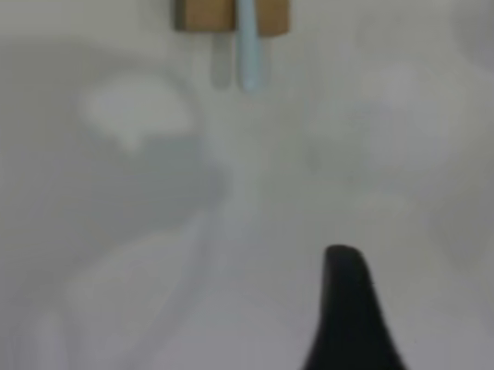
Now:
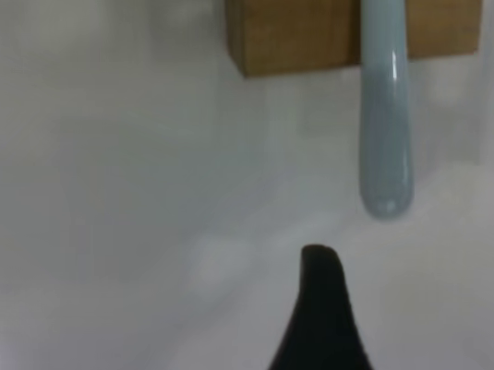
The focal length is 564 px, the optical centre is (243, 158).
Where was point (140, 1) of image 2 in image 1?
[131, 3]
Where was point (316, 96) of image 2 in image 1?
[218, 67]
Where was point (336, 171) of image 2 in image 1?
[227, 112]
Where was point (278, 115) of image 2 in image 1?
[197, 74]
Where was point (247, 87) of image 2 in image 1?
[181, 56]
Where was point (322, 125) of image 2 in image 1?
[221, 84]
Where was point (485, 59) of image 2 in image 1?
[305, 60]
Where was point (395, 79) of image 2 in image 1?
[251, 28]
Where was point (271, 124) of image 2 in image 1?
[193, 78]
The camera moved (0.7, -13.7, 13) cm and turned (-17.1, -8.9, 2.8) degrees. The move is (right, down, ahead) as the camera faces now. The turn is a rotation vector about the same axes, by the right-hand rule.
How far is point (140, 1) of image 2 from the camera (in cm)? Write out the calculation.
Same point in image 1: (131, 3)
Lens distortion: small
With the camera's turn undone = (131, 3) rotated by (17.1, 8.9, -2.8) degrees = (199, -191)
Parallax in y = -191 - 1 = -192 px
Pixels from centre = -191 - 158 = -349 px
Depth = (focal length * move down - pixels from centre * move ahead) / parallax = (564 * (-13.7) - (-349) * 13) / (-192) = (-7726.8 - (-4537)) / (-192) = -3189.8 / (-192) = 16.6 cm
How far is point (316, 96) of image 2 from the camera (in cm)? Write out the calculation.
Same point in image 1: (218, 67)
Lens distortion: small
With the camera's turn undone = (218, 67) rotated by (17.1, 8.9, -2.8) degrees = (299, -122)
Parallax in y = -122 - 96 = -218 px
Pixels from centre = -122 - 158 = -280 px
Depth = (focal length * move down - pixels from centre * move ahead) / parallax = (564 * (-13.7) - (-280) * 13) / (-218) = (-7726.8 - (-3640)) / (-218) = -4086.8 / (-218) = 18.7 cm
